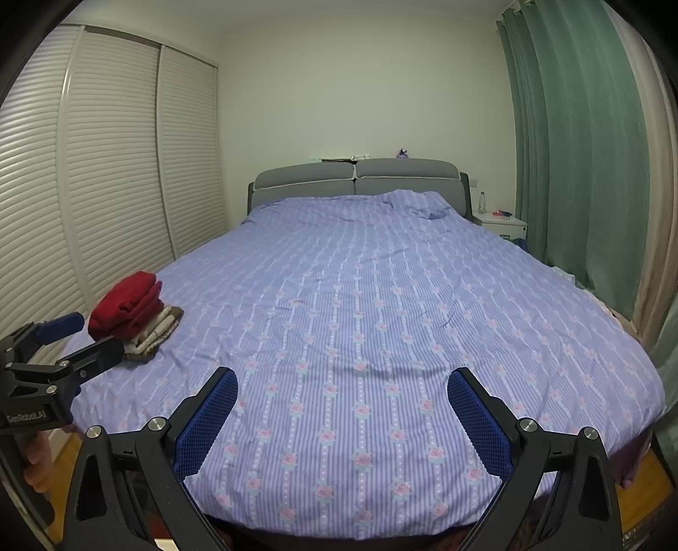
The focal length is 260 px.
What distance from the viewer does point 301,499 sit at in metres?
0.242

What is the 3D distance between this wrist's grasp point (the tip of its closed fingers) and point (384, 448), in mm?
243

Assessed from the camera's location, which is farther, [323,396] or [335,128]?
[335,128]

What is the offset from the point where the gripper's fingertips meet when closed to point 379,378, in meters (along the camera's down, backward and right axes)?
(0.104, -0.276, 0.059)

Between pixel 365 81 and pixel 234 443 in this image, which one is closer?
pixel 234 443

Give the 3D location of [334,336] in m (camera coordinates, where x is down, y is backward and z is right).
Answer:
(0.087, -0.502, -0.015)

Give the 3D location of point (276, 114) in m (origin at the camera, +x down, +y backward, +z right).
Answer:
(-1.630, -1.954, -0.598)

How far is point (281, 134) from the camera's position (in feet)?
6.663

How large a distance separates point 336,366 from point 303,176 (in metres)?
1.914

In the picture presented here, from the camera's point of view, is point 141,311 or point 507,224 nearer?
point 141,311

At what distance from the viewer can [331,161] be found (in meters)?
2.018

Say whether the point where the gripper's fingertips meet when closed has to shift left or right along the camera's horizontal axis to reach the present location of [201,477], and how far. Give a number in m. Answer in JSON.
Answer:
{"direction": "left", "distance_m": 0.201}

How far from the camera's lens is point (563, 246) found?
1298 millimetres

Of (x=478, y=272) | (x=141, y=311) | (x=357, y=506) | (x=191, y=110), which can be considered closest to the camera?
(x=357, y=506)

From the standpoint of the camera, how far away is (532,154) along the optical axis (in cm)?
142.5

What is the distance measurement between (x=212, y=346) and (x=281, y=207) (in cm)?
146.6

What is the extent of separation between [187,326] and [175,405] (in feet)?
0.794

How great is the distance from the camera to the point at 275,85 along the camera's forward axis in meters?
1.824

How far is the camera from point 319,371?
0.425m

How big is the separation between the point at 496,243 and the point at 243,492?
1.158 metres

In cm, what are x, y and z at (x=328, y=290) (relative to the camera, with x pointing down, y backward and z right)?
(-0.2, -65.2, -3.4)

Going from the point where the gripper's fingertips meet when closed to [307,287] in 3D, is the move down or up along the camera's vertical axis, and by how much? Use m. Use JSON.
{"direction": "up", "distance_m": 0.047}

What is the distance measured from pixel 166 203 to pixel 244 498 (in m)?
1.995

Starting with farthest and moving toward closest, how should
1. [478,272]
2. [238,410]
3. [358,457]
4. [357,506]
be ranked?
[478,272] → [238,410] → [358,457] → [357,506]

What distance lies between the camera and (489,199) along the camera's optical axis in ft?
6.597

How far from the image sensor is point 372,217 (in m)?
1.418

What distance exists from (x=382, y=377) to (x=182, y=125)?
2.339 metres
